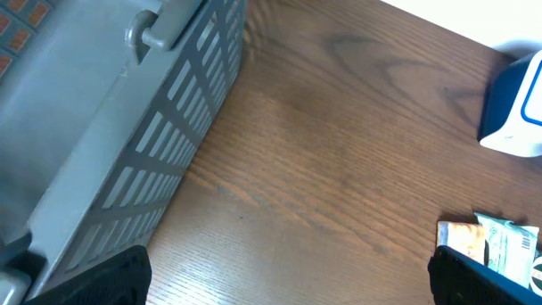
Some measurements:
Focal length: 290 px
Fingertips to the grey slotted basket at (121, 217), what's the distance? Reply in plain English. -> Straight-line range from the fingertips to the grey slotted basket at (121, 217): 147mm.
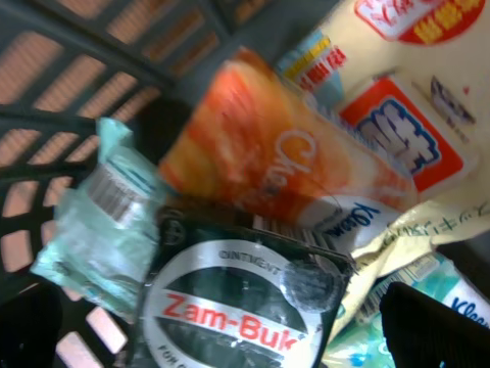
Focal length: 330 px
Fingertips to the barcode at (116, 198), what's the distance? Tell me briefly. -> Straight-line range from the fingertips to the barcode at (116, 198): 64mm.
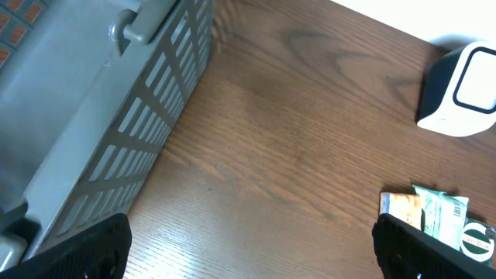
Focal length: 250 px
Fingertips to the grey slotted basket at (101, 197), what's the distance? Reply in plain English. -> Straight-line range from the fingertips to the grey slotted basket at (101, 197): 150mm.
